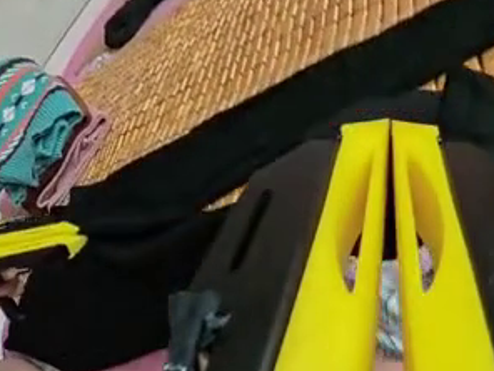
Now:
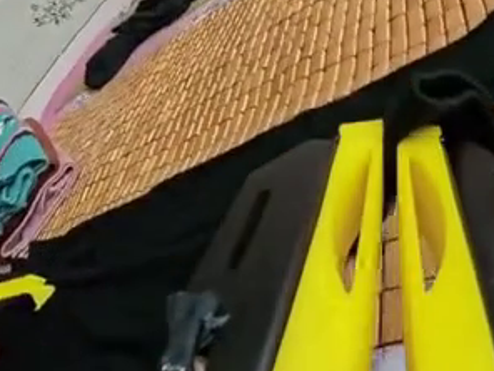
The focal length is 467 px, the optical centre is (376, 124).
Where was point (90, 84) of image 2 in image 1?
[111, 44]
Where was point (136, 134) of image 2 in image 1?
[167, 84]
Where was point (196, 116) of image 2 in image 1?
[228, 62]
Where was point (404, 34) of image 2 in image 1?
out of view
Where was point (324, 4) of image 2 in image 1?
out of view
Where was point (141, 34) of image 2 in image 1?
out of view
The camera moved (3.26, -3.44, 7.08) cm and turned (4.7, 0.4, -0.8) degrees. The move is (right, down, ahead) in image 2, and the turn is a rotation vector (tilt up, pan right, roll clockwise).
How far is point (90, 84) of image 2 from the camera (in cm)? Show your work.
Match in image 1: (111, 44)
Lens distortion: too large to triangulate
Depth ≈ 146.0 cm
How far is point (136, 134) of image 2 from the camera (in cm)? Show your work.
Match in image 1: (167, 84)
Lens distortion: too large to triangulate
Depth ≈ 91.3 cm
